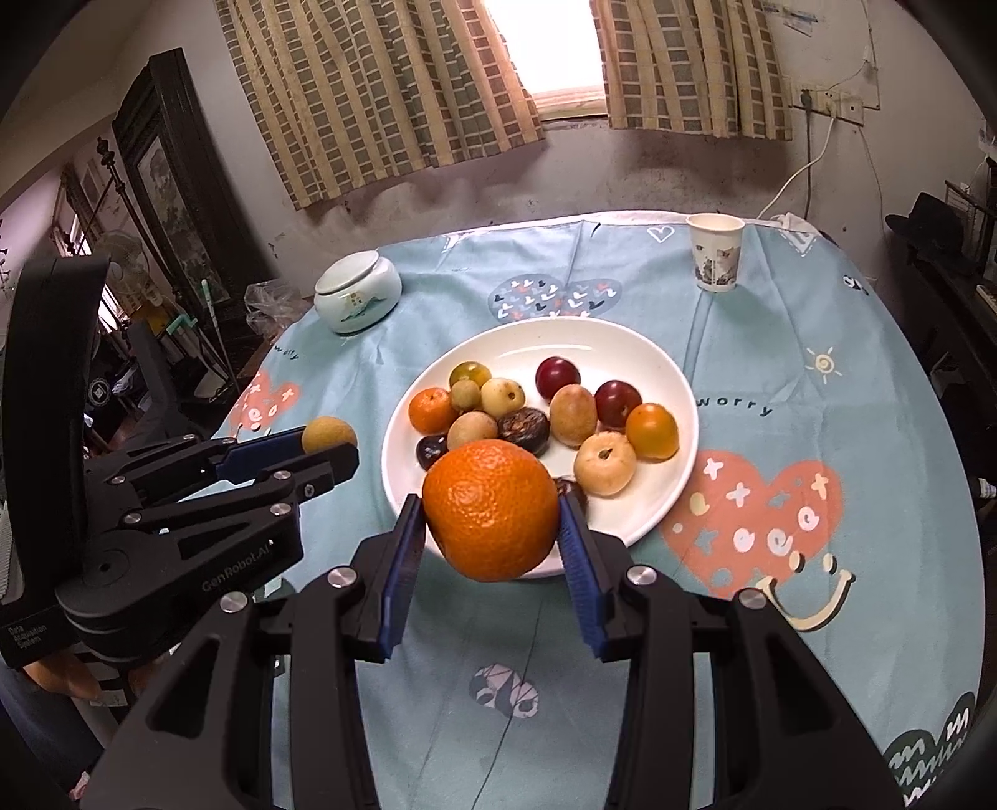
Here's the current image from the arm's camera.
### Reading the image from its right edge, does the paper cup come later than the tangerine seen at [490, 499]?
No.

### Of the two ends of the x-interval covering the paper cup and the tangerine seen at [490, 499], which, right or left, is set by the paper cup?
Right.

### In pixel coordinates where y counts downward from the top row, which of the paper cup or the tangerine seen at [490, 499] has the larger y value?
The tangerine.

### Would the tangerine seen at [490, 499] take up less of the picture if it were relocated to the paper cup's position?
Yes.

